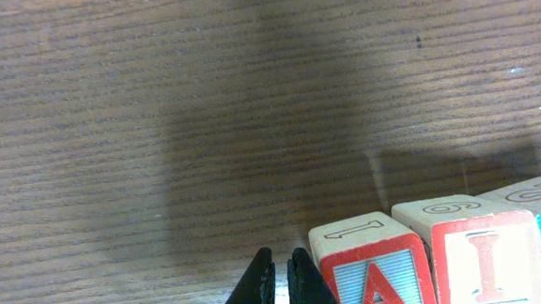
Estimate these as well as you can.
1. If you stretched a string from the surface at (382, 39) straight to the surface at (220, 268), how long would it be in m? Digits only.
0.105
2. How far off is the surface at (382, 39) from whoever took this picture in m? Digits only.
0.113
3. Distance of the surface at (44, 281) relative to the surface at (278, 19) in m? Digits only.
0.131
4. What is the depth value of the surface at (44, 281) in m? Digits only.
0.115
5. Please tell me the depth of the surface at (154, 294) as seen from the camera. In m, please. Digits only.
0.114
